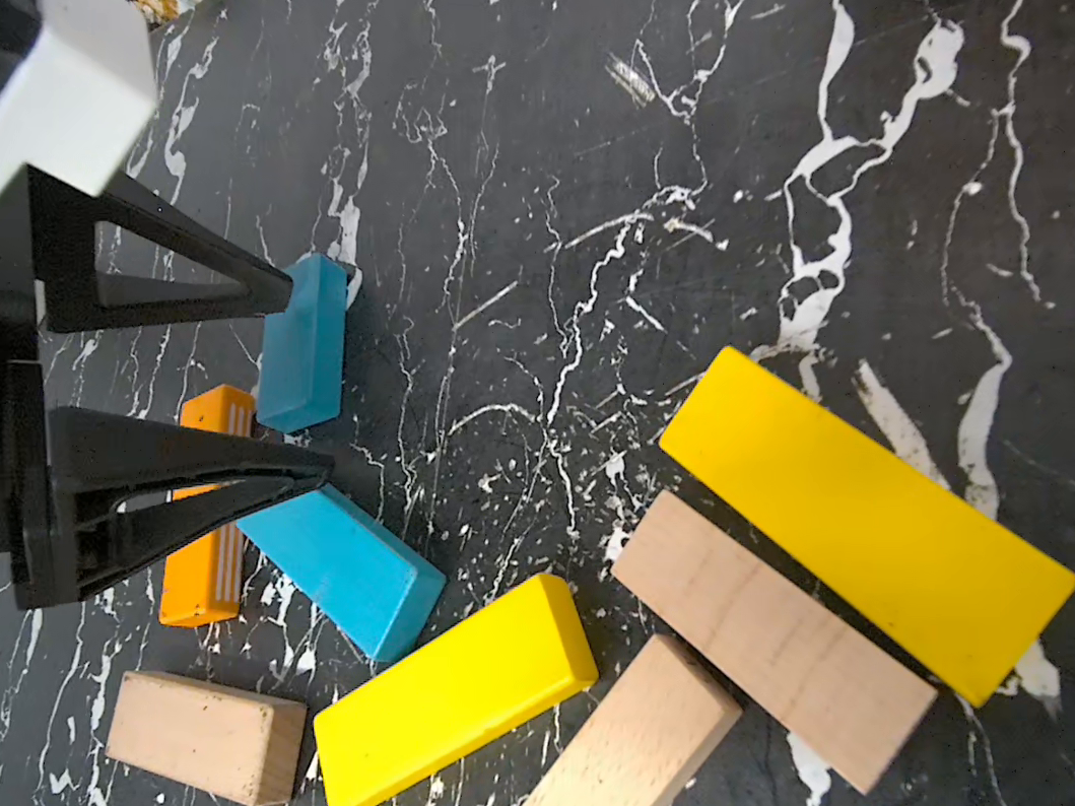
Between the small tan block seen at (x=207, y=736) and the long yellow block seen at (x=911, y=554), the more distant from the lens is the small tan block.
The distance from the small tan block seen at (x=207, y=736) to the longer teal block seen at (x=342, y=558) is 7.8 cm.
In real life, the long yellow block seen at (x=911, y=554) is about 9.0 cm long.
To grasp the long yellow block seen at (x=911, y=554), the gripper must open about 2.9 cm.
